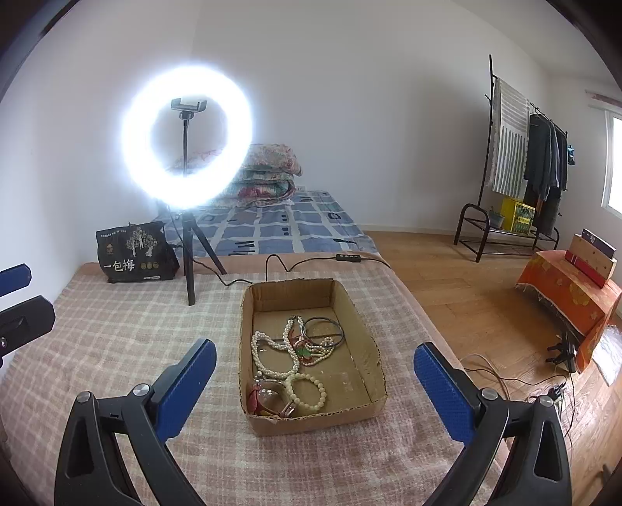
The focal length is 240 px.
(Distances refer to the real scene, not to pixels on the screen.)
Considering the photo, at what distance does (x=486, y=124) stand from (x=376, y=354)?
235.6 cm

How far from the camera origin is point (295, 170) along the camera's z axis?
1.11m

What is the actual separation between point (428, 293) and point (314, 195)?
91.9cm

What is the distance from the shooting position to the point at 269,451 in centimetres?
22.2

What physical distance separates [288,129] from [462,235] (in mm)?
1753

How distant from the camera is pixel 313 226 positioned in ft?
3.12

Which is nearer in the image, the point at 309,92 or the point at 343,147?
the point at 309,92

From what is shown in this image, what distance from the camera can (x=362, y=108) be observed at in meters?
1.38

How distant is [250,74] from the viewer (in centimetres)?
117.2

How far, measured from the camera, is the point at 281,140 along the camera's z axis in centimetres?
145.0

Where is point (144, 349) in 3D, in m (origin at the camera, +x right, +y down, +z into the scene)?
(-0.298, 0.140, 0.330)

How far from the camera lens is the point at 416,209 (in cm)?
182.3

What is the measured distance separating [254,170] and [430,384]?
1187mm

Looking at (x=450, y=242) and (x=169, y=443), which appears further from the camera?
(x=450, y=242)

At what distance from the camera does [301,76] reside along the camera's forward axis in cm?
122.8

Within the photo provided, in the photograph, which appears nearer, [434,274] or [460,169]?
[434,274]

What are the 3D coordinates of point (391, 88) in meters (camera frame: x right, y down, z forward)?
(0.576, -1.325, 1.308)

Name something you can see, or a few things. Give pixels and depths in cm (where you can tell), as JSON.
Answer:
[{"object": "dark bangle", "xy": [324, 330]}, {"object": "pink checked blanket", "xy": [117, 343], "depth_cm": 32.6}, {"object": "tripod", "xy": [185, 144], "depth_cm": 36.1}, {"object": "pearl bracelet", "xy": [309, 391]}, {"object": "shallow cardboard box", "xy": [360, 343], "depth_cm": 34.3}]
